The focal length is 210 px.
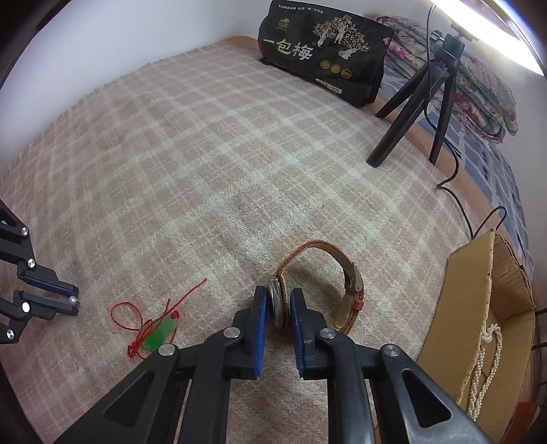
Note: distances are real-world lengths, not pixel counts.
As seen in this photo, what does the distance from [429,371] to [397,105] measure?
331 millimetres

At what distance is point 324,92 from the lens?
267mm

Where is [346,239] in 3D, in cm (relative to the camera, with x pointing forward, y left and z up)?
(15.6, -5.5, -0.1)

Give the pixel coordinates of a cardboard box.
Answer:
(479, 307)

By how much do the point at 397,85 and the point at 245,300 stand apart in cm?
70.5

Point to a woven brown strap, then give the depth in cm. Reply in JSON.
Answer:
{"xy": [349, 290], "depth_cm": 12.0}

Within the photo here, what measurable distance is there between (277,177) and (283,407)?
0.173m

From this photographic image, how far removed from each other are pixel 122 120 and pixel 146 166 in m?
0.121

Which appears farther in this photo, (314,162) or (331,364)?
(314,162)

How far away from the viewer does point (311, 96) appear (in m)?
0.253

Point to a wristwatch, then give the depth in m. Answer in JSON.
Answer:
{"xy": [277, 304], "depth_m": 0.109}

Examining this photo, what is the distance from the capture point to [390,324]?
130 millimetres

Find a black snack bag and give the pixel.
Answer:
(325, 48)

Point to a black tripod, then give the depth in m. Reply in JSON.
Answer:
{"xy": [421, 102], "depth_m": 0.150}

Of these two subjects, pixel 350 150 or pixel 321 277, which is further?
pixel 350 150

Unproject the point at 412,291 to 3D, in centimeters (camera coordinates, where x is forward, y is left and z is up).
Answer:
(14.4, -11.4, -4.4)

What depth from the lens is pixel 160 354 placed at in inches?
2.35

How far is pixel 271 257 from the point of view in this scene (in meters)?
0.142

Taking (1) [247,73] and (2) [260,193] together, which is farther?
(1) [247,73]

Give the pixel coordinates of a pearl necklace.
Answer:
[485,369]

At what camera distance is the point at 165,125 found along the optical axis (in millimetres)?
189

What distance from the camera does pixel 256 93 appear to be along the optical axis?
9.33 inches

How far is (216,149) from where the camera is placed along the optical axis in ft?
0.589
